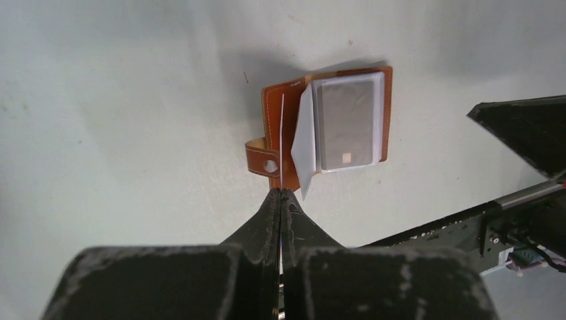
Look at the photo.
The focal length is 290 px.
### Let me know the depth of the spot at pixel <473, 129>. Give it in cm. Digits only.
35.0

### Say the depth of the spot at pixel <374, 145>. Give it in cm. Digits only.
29.2

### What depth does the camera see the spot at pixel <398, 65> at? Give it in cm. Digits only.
29.3

